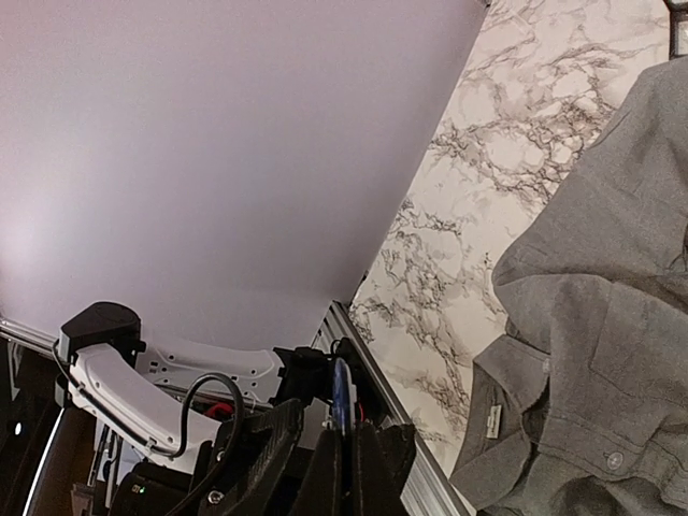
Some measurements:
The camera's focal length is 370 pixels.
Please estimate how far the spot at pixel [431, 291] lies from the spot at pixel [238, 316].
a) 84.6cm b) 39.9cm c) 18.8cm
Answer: b
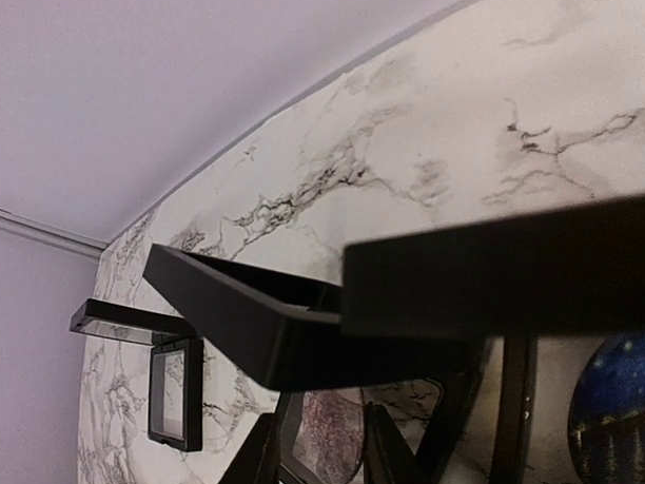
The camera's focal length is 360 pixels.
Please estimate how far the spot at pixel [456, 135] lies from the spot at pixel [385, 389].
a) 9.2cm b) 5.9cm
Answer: a
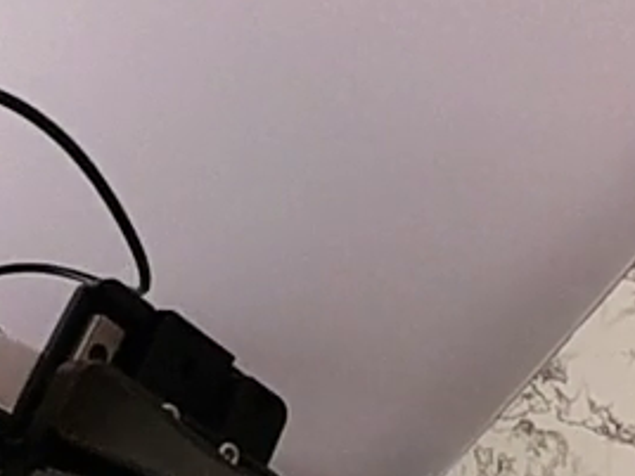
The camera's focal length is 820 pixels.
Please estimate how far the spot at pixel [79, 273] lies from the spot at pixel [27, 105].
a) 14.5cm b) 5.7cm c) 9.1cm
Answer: a
